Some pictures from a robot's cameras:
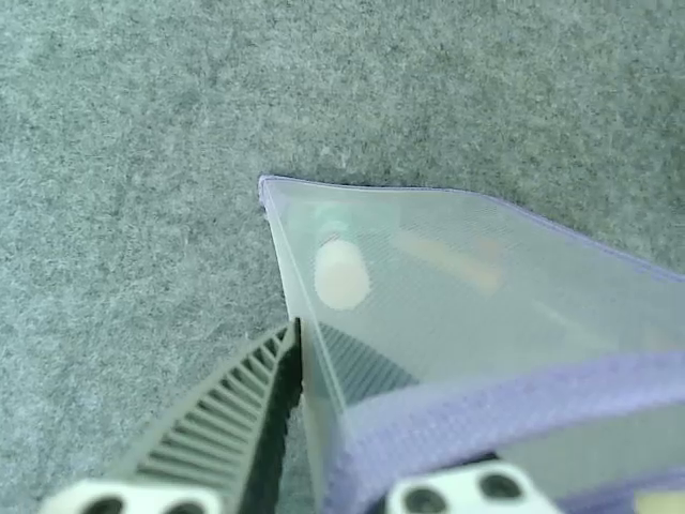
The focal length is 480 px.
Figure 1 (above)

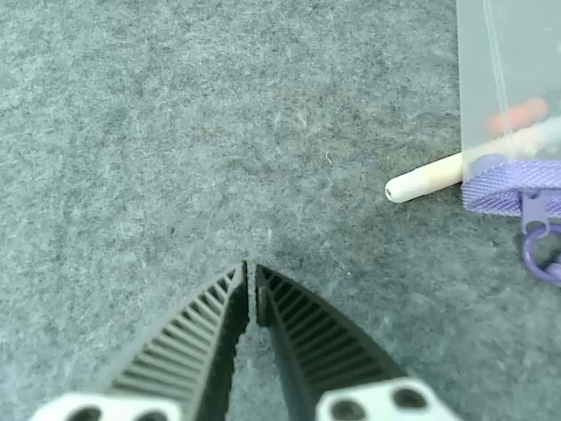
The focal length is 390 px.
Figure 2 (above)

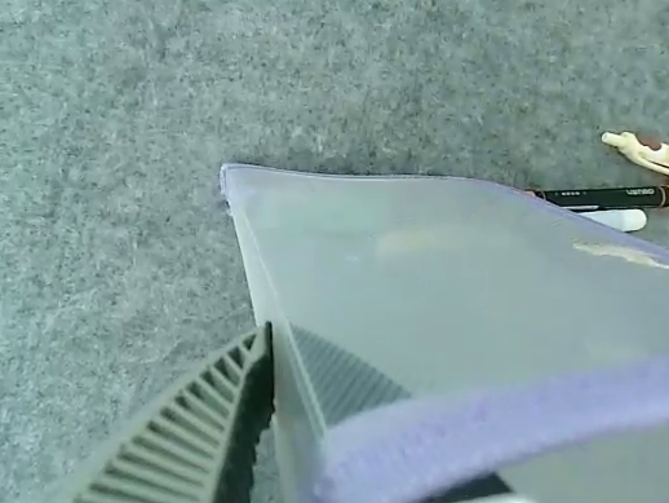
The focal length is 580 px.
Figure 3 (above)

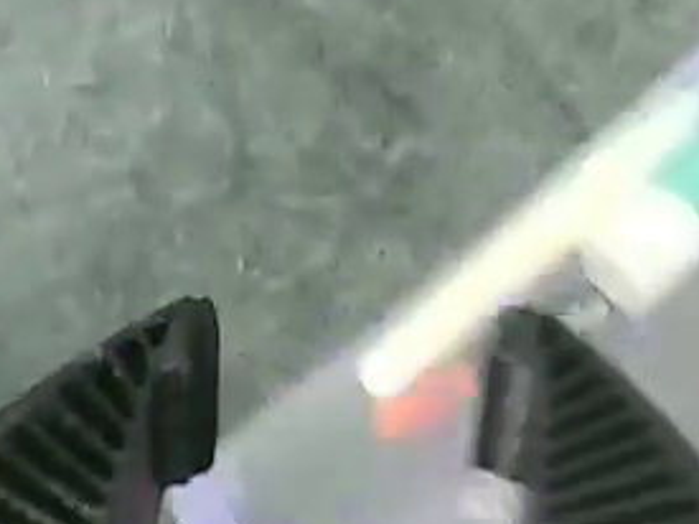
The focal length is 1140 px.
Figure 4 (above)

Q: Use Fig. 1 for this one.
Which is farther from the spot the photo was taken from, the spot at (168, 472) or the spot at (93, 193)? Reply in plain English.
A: The spot at (93, 193) is the more distant one.
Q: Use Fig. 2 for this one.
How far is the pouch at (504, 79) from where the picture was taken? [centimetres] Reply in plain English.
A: 16.9 centimetres or so.
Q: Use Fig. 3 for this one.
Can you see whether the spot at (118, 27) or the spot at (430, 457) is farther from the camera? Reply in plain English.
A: The spot at (118, 27).
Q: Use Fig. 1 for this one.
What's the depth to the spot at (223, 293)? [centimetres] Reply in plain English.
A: About 22.8 centimetres.
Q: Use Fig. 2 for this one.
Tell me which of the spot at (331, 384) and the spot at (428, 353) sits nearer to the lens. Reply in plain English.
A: The spot at (331, 384) is closer.
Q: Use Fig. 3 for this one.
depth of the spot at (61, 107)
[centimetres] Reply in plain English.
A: 22.4 centimetres, roughly.
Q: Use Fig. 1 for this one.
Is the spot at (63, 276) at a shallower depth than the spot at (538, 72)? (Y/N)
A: Y
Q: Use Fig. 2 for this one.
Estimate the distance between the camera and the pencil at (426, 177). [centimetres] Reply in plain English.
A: Roughly 16.2 centimetres from the viewpoint.
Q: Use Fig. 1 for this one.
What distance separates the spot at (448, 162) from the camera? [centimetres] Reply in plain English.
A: 24.6 centimetres or so.
